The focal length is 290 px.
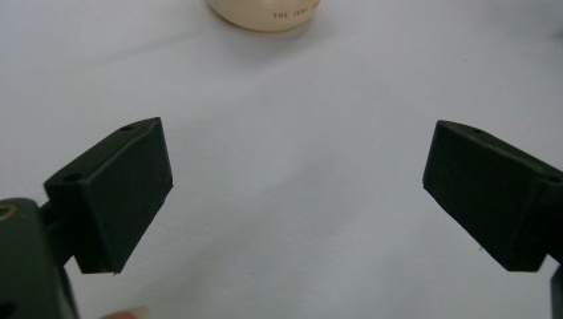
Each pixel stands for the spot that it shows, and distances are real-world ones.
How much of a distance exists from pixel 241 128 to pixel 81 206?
13.1 centimetres

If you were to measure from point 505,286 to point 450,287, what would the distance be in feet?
0.110

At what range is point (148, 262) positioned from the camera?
138 mm

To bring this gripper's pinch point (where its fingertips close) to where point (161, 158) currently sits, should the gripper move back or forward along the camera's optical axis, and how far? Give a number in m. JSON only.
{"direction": "back", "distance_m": 0.020}

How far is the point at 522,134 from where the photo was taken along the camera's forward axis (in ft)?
0.738

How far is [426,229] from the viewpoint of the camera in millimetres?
169

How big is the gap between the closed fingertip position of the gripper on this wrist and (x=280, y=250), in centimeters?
6.7

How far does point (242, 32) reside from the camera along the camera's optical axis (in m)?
0.238

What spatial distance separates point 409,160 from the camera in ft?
0.637

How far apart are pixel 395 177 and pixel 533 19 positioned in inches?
12.27

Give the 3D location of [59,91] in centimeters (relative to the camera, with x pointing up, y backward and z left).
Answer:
(4.4, -18.2, 14.2)

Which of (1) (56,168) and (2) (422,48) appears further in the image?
(2) (422,48)

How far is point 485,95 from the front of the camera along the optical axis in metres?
0.244

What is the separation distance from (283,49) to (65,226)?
207mm

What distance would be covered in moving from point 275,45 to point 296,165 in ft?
0.370

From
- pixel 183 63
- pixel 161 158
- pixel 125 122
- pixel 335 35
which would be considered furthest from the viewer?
pixel 335 35

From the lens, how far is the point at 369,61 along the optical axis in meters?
0.243

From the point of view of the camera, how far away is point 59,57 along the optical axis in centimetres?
19.6

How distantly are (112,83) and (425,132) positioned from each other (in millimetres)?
221

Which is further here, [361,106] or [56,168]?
[361,106]

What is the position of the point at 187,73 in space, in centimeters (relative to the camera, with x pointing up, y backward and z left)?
(6.1, -20.6, 6.7)

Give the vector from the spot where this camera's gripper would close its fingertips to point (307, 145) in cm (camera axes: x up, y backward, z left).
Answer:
(0.5, -8.0, -1.2)

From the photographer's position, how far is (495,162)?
0.071 metres

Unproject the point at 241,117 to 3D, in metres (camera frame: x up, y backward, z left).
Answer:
(0.028, -0.191, 0.027)

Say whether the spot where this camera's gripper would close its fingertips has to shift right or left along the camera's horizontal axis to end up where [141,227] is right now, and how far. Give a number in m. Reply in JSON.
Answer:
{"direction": "left", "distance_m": 0.043}

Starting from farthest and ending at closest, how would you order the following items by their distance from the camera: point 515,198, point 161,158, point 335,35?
1. point 335,35
2. point 161,158
3. point 515,198

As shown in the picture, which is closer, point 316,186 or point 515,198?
point 515,198
